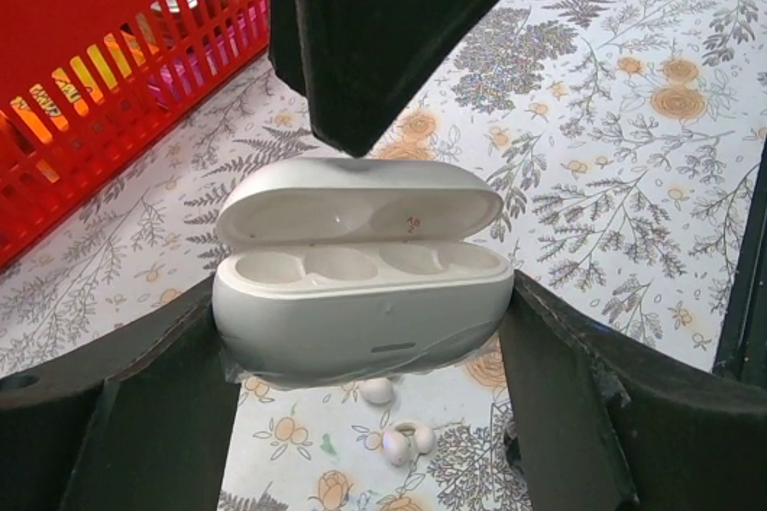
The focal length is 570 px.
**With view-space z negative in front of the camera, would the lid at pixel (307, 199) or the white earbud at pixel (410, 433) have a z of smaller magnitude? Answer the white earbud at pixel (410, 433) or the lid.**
the lid

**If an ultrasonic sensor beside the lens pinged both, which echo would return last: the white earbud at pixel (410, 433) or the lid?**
the white earbud

